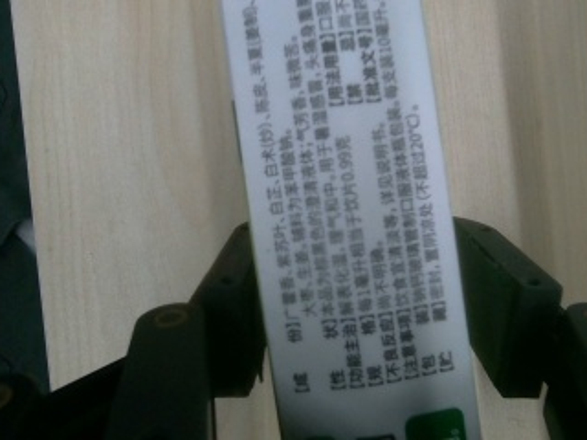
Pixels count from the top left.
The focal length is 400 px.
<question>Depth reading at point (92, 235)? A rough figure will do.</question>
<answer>around 15 cm</answer>
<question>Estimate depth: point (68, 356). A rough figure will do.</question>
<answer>around 16 cm</answer>
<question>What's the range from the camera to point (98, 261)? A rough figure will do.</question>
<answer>around 15 cm</answer>
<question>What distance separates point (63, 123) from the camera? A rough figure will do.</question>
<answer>around 15 cm</answer>
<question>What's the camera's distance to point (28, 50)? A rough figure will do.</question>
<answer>around 15 cm</answer>
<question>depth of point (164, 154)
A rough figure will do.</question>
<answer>around 15 cm</answer>
